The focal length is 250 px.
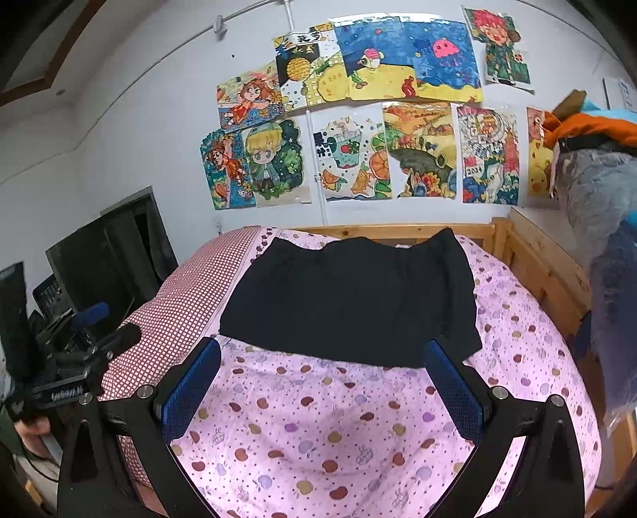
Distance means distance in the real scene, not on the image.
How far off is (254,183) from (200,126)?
42.0cm

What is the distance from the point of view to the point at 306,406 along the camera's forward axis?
32.2cm

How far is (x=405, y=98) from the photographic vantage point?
2.179 ft

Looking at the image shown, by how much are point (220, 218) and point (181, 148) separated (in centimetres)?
44.4

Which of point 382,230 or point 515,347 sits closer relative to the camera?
point 515,347

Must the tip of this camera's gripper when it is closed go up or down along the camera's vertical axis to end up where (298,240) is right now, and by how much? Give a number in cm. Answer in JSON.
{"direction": "up", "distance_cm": 12.5}

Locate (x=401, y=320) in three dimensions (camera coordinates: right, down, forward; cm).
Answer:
(13.9, 8.8, 39.6)

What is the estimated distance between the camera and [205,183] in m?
1.07

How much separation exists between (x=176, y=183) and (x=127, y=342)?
4.217ft

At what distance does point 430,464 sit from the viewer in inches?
7.48

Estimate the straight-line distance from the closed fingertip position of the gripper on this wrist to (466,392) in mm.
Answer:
81

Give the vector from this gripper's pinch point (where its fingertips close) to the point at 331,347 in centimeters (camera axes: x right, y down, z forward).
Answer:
(2.0, 10.2, 29.0)

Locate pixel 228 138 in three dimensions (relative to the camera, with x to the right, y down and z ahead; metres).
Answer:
(-0.402, -0.576, 0.918)

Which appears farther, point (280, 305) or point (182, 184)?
point (182, 184)

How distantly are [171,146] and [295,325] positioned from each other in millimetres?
1199

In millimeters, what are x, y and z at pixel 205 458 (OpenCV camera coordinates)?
(-150, 247, 222)

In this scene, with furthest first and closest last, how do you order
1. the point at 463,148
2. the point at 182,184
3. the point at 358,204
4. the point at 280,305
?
the point at 182,184
the point at 358,204
the point at 463,148
the point at 280,305

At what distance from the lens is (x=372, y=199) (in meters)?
0.89

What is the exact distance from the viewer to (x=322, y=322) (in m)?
0.44

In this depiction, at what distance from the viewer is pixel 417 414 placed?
266 mm

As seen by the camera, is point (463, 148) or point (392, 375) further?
point (463, 148)

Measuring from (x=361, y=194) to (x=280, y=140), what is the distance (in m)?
0.39

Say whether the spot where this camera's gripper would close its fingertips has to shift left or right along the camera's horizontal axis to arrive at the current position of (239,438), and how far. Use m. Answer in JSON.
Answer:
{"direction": "left", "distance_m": 0.110}

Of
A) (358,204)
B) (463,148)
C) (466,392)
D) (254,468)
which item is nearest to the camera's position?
(466,392)

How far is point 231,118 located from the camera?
860 mm

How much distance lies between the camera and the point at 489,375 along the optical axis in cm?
28.9

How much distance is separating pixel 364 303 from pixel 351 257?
0.363 feet
